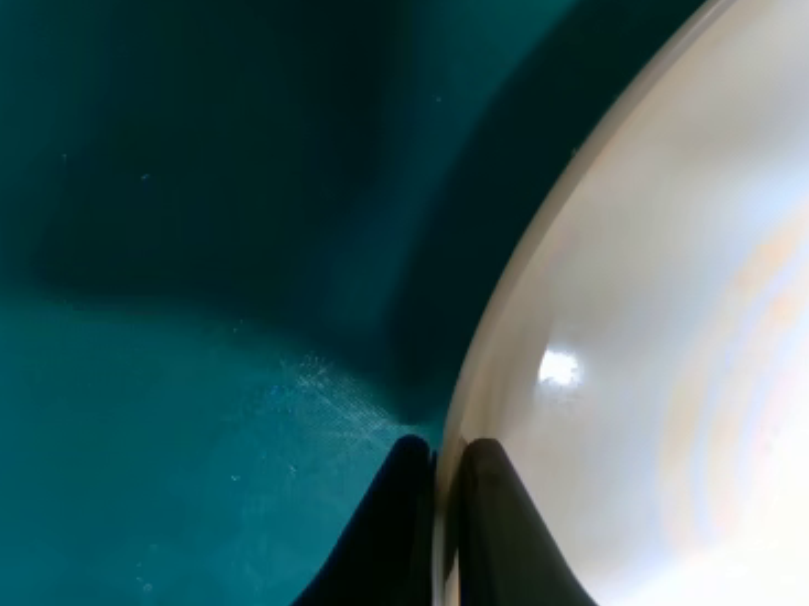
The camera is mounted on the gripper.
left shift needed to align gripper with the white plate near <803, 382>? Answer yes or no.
No
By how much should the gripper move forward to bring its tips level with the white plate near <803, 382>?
13 millimeters
